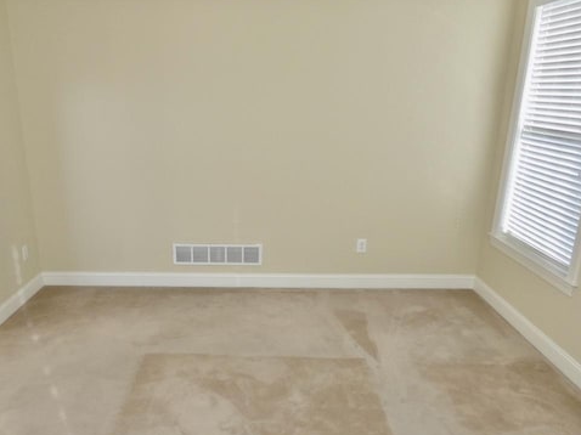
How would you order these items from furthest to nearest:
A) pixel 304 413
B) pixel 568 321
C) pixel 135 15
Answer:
1. pixel 135 15
2. pixel 568 321
3. pixel 304 413

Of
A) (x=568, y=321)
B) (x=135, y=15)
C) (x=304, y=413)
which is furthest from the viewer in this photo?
(x=135, y=15)

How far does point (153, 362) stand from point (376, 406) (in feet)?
4.67

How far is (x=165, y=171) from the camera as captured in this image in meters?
3.85

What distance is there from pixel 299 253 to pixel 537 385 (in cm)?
203

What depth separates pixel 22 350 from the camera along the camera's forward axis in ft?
9.59

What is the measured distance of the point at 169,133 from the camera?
12.4 ft

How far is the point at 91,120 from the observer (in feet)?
12.2

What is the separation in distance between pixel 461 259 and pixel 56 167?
3687 mm

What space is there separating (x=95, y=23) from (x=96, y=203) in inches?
57.6

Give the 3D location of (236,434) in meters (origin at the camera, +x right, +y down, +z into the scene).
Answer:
(-0.28, 1.12, 2.27)

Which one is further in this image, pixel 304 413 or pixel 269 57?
pixel 269 57

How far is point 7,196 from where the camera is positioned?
11.2 feet

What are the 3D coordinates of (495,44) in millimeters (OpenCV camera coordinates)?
(1615, -1370, 3817)

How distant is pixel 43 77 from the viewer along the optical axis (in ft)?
11.8

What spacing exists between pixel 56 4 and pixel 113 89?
0.75 metres

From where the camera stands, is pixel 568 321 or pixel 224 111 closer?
pixel 568 321

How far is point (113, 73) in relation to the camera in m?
3.64

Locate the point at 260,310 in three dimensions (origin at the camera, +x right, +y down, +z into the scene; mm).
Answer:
(-249, 769, 3687)

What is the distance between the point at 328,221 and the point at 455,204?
3.63 feet

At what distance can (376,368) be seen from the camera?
293 cm

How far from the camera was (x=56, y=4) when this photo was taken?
3.49 meters

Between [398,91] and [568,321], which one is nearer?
[568,321]
